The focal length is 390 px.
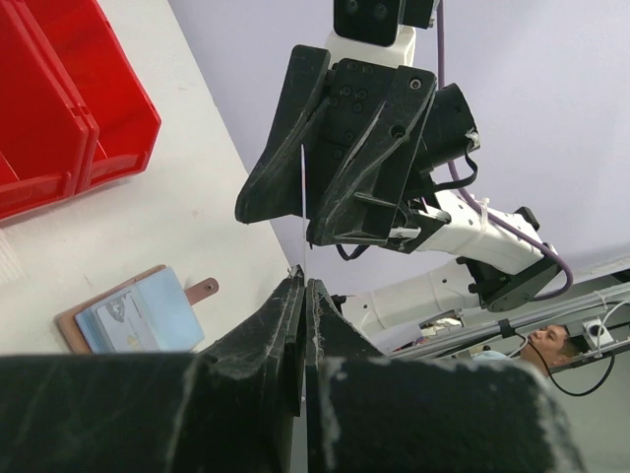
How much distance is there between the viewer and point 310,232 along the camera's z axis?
16.4 cm

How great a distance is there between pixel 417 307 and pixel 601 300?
1.804 ft

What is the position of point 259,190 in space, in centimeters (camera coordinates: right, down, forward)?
(-2.8, -2.1, 17.8)

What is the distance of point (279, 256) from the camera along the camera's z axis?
2.695 ft

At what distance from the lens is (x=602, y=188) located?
31.43 inches

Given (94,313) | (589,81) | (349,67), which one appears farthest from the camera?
(589,81)

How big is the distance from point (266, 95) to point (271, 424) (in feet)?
2.616

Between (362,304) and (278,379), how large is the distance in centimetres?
52.0

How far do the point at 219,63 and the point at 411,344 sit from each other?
745 millimetres

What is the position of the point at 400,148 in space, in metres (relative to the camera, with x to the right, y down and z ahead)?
(0.045, -0.048, 0.209)

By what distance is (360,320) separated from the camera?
22.26 inches

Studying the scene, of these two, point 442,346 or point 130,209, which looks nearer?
point 130,209

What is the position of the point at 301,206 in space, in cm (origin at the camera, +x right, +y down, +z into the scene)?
(-1.1, -1.8, 24.0)

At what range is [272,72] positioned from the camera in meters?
0.771

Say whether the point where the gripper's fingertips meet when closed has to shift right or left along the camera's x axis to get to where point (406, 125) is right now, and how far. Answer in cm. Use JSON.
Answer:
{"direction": "right", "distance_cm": 4.9}

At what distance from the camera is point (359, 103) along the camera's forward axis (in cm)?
21.9

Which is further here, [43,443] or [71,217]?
[71,217]

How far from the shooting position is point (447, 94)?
280mm

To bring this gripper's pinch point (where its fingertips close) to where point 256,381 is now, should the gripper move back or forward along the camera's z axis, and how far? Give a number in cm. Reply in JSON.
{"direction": "back", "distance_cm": 10.1}

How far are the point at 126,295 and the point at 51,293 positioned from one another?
0.069 m

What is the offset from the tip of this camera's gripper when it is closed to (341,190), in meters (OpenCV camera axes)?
(0.015, -0.037, 0.026)

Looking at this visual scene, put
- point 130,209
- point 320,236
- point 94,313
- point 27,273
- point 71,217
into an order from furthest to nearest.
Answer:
point 130,209, point 71,217, point 94,313, point 27,273, point 320,236

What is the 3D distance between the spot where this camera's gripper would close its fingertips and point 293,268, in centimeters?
70.4

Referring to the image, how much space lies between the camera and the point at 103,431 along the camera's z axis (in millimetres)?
28

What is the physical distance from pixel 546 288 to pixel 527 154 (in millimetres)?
288

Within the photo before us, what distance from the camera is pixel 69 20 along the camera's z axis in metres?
0.378

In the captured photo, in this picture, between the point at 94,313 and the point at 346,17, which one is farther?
the point at 94,313
